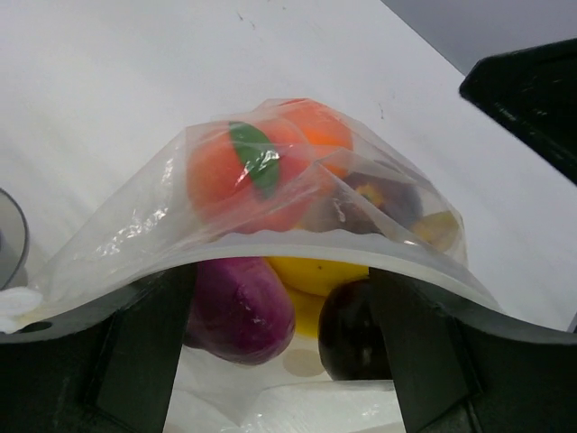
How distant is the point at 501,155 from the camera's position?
0.44 meters

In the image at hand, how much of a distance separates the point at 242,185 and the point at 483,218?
319 mm

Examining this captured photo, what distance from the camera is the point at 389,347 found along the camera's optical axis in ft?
0.41

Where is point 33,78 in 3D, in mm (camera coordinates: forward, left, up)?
(319, 235, 130)

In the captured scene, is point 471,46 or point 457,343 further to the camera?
point 471,46

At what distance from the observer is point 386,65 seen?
0.46 meters

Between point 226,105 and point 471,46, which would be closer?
point 226,105

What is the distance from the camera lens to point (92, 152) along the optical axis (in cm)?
30.3

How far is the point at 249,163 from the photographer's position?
0.559 ft

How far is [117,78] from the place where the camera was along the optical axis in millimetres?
342

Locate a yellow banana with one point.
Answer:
[315,273]

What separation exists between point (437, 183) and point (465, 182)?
0.04 meters

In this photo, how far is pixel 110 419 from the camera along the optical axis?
0.258 ft

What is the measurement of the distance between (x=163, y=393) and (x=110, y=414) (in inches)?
1.39

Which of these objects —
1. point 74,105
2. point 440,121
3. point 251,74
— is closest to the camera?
point 74,105

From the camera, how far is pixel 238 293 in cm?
14.6

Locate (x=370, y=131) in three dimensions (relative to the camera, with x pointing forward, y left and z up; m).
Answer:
(0.396, -0.090, 0.100)

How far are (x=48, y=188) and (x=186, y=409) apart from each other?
0.661ft
